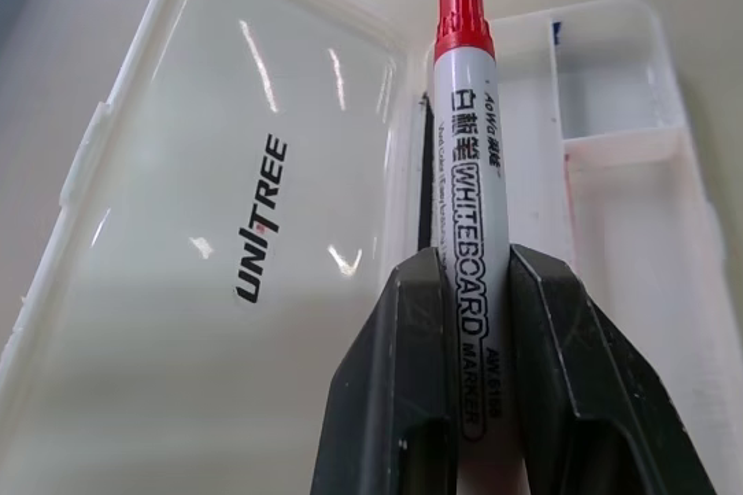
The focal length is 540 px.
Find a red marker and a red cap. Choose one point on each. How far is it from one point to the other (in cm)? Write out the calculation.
Red marker: at (470, 169), depth ≈ 9.9 cm
Red cap: at (464, 25), depth ≈ 10.9 cm
Gap across the image ≈ 3.1 cm
Depth gap = 10.9 - 9.9 = 1.0 cm
Distance = √(gap across the image² + depth gap²) = √(3.1² + 1.0²) = 3.3 cm
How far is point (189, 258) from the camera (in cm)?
13.7
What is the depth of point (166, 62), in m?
0.150
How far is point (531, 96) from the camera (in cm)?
19.8
